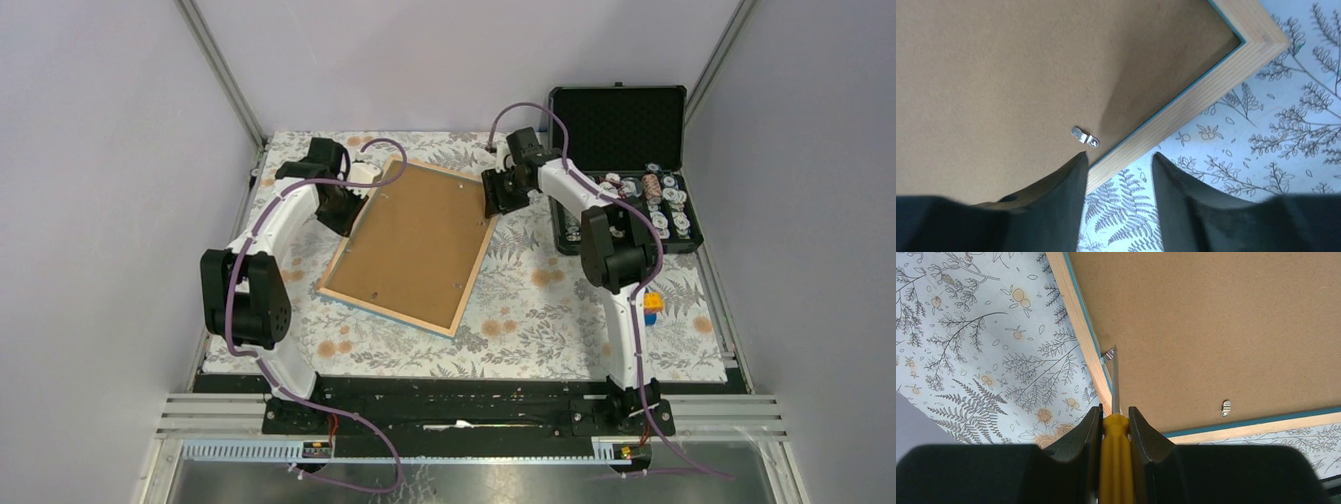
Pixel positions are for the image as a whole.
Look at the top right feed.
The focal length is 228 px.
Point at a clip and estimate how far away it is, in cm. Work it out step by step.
Position in the image: (1085, 136)
Opposite edges: (1072, 130), (1098, 145)
Size in the image = √((1098 − 1072)² + (145 − 130)²) = 30 px
True size ≈ 2.4 cm
Distance = focal length × true size ÷ size in the image = 228 × 2.4 ÷ 30 = 18.2 cm
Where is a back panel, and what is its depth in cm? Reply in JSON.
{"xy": [1001, 79], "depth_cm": 18.0}
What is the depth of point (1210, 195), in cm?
7.7
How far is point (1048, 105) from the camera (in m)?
0.18
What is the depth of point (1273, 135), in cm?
14.5
